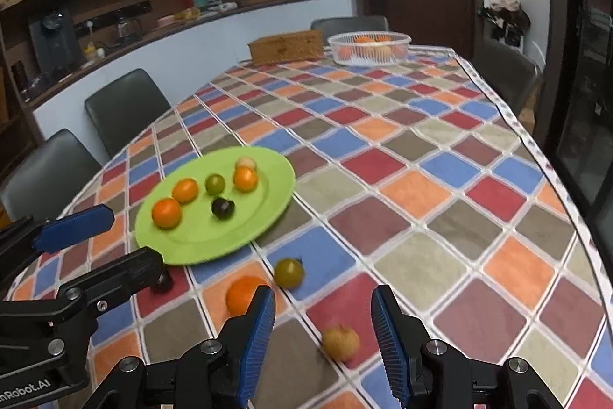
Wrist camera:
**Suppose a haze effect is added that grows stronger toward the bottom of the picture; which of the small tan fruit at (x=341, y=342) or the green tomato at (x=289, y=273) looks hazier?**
the small tan fruit

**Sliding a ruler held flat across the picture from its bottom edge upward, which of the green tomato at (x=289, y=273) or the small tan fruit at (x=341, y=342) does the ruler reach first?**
the small tan fruit

